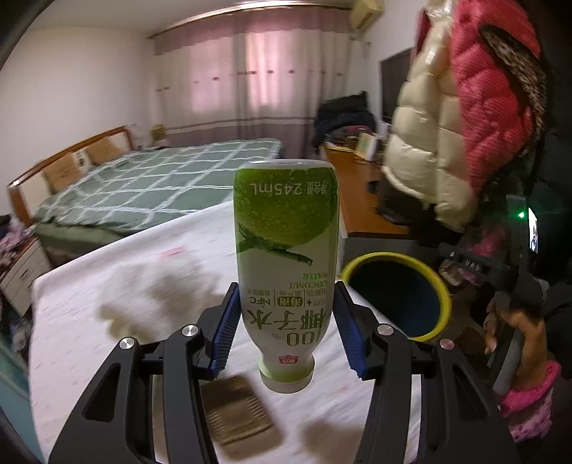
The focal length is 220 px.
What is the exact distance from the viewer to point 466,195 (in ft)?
1.122

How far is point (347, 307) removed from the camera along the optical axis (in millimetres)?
92

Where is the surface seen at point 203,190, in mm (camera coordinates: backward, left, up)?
(-1110, 428, 240)

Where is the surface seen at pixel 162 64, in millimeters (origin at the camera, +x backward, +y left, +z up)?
(-2244, 1891, 2661)

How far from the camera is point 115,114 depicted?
1.974 meters

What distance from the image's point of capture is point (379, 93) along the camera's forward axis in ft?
6.476

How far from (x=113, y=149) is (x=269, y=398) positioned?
2955 millimetres

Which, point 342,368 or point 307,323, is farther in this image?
point 342,368

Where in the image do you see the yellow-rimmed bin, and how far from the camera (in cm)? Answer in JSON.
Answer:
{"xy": [397, 296], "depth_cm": 48.2}

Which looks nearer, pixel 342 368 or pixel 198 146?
pixel 342 368

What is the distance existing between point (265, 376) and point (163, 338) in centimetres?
12.4

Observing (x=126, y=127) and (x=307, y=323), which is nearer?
(x=307, y=323)

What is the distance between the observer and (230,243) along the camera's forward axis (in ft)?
1.394

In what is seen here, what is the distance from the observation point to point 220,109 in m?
2.676

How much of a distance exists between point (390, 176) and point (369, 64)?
2.660 m

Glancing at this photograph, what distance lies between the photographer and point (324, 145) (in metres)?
2.008

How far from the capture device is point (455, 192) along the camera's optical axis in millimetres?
359

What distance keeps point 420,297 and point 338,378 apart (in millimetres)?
333

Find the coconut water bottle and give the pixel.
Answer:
(286, 264)
